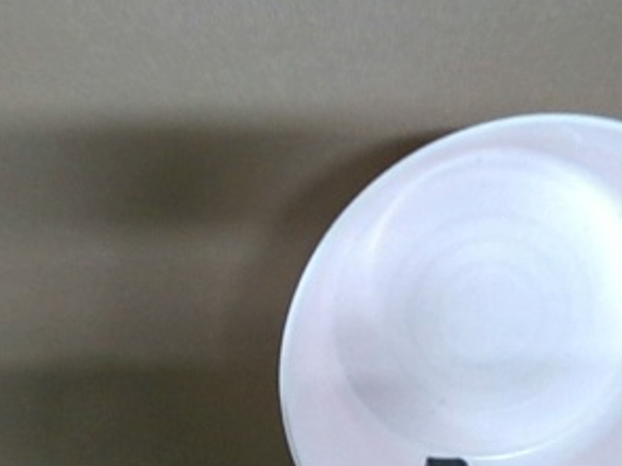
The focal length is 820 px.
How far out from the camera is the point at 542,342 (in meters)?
0.237

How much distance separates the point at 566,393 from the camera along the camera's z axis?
9.47 inches

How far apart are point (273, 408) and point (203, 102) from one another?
89 mm

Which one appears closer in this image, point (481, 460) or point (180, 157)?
point (180, 157)

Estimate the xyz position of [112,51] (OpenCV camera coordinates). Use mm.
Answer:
(-53, -48, 210)

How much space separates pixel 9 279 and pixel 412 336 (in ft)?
0.370

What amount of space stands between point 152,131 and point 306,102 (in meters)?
0.042

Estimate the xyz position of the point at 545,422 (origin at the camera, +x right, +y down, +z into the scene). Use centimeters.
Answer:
(6.5, 5.3, 24.2)

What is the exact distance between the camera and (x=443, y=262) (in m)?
0.228

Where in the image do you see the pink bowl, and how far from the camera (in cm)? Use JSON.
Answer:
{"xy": [547, 348], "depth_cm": 23.7}

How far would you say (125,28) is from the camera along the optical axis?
0.209m

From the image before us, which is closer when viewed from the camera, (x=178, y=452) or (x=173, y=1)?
(x=173, y=1)

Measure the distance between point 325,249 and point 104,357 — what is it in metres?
0.070

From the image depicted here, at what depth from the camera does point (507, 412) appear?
9.47 inches

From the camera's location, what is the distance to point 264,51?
213 mm

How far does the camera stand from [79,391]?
0.231 metres

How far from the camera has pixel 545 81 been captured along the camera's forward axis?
221 millimetres

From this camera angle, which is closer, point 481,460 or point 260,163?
point 260,163
